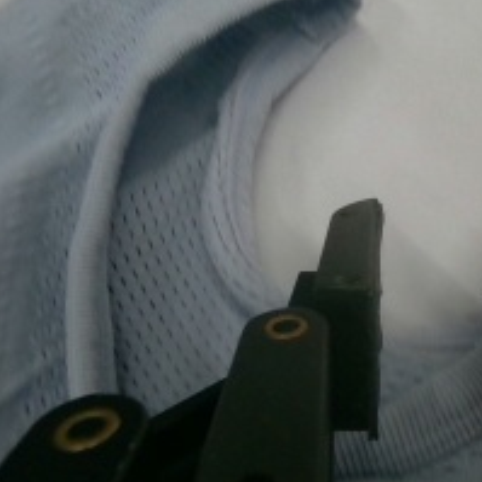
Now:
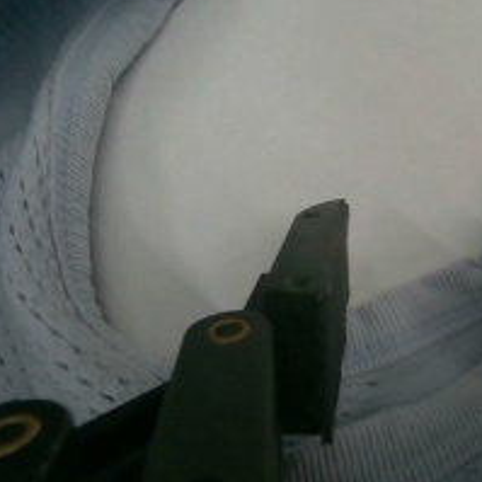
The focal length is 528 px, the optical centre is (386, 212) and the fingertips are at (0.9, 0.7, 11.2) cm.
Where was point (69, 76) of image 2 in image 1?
[245, 92]
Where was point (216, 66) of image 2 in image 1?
[359, 98]
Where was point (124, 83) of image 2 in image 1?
[281, 104]
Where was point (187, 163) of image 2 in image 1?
[331, 173]
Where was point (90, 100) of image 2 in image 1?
[257, 114]
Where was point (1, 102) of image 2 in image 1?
[193, 113]
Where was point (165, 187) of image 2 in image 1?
[312, 191]
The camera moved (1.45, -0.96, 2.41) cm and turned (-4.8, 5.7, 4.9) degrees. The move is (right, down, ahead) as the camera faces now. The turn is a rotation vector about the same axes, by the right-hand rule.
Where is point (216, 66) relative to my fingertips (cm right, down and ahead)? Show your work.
Same point in image 1: (359, 98)
Lens distortion: small
Corrected for the turn = (359, 98) rotated by (4.8, -5.7, -4.9) degrees = (293, 54)
Disparity in x = 293 - 216 = 77 px
Pixels from centre = 293 - 386 = -93 px
Depth = (focal length · move right - pixels from centre · move ahead) / disparity = (528 · 1.45 - (-93) · 2.41) / 77 = (765.6 - (-224.13)) / 77 = 989.73 / 77 = 12.9 cm
Right of the camera = (x - centre x) · depth / focal length = (216 - 386) · 12.9 / 528 = -4.2 cm
Down from the camera = (y - centre y) · depth / focal length = (66 - 212) · 12.9 / 528 = -3.6 cm
Offset = (right, down, depth) - fingertips = (-4.2, -3.6, 12.9) - (0.9, 0.7, 11.2) = (-5.1, -4.3, 1.7) cm
If I closed now, would that point be between the fingertips? no
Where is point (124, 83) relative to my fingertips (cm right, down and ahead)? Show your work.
Same point in image 1: (281, 104)
Lens distortion: small
Corrected for the turn = (281, 104) rotated by (4.8, -5.7, -4.9) degrees = (211, 66)
Disparity in x = 211 - 124 = 87 px
Pixels from centre = 211 - 386 = -175 px
Depth = (focal length · move right - pixels from centre · move ahead) / disparity = (528 · 1.45 - (-175) · 2.41) / 87 = (765.6 - (-421.75)) / 87 = 1187.35 / 87 = 13.6 cm
Right of the camera = (x - centre x) · depth / focal length = (124 - 386) · 13.6 / 528 = -6.7 cm
Down from the camera = (y - centre y) · depth / focal length = (83 - 212) · 13.6 / 528 = -3.3 cm
Offset = (right, down, depth) - fingertips = (-6.7, -3.3, 13.6) - (0.9, 0.7, 11.2) = (-7.6, -4.0, 2.4) cm
If I closed now, would that point be between the fingertips? no
